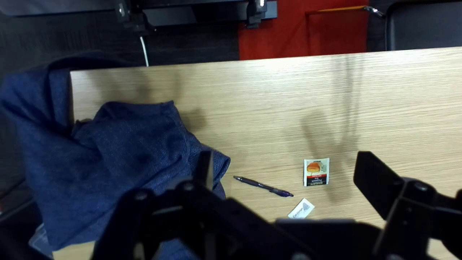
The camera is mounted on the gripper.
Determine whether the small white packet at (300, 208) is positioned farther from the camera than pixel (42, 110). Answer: Yes
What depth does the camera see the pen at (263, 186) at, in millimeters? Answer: 585 millimeters
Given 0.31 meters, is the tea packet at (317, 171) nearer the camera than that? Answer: No
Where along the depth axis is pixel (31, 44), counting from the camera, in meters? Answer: 1.242 meters
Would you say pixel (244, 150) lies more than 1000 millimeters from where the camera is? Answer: No
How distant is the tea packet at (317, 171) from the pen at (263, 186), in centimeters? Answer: 12.5 centimeters
